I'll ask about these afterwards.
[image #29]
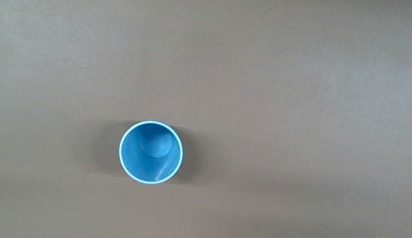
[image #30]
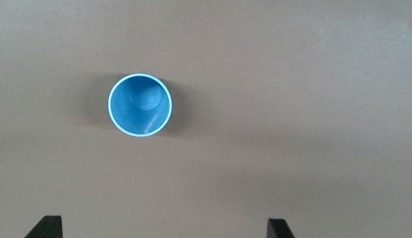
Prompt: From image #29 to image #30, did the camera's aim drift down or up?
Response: Down

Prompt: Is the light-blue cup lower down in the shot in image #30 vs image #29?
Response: No

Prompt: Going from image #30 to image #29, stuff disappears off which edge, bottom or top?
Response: Bottom

